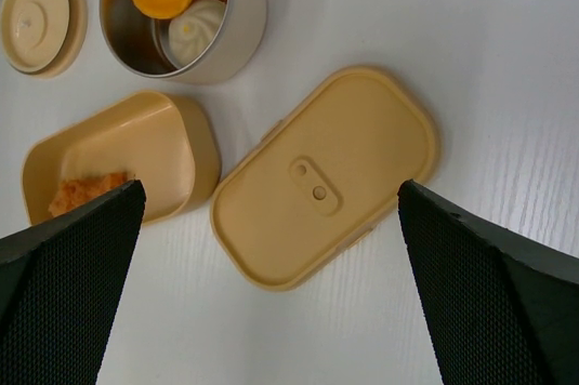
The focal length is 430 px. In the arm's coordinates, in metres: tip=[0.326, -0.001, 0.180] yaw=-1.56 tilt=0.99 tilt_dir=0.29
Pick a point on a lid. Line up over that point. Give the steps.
Lid: at (324, 175)
Spot straight below the gripper: (360, 171)
Offset right in the image ≈ -0.027 m
Offset up in the image ≈ -0.004 m
Image right, in the arm's axes = (cos(yaw), sin(yaw)) = (cos(-1.56), sin(-1.56)) = (0.011, -1.000)
Image up, in the arm's axes = (-sin(yaw), cos(yaw)) = (1.000, 0.011)
Move = offset right × image right + offset up × image up = -0.027 × (0.011, -1.000) + (-0.004) × (1.000, 0.011) = (-0.004, 0.027) m
New position = tip + move = (0.326, -0.001) + (-0.004, 0.027) = (0.322, 0.026) m
Distance to move = √((-0.004)² + 0.027²) = 0.027 m
Lined up to begin with (within 0.02 m)? 0.027 ≥ 0.02, so no
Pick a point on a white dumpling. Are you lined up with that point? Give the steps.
White dumpling: at (194, 28)
Spot straight below the gripper: (360, 171)
Offset right in the image ≈ -0.114 m
Offset up in the image ≈ 0.103 m
Image right, in the arm's axes = (cos(yaw), sin(yaw)) = (cos(-1.56), sin(-1.56)) = (0.011, -1.000)
Image up, in the arm's axes = (-sin(yaw), cos(yaw)) = (1.000, 0.011)
Move = offset right × image right + offset up × image up = -0.114 × (0.011, -1.000) + 0.103 × (1.000, 0.011) = (0.102, 0.115) m
New position = tip + move = (0.326, -0.001) + (0.102, 0.115) = (0.428, 0.114) m
Distance to move = √(0.102² + 0.115²) = 0.154 m
Lined up (within 0.02 m)? 0.154 ≥ 0.02, so no
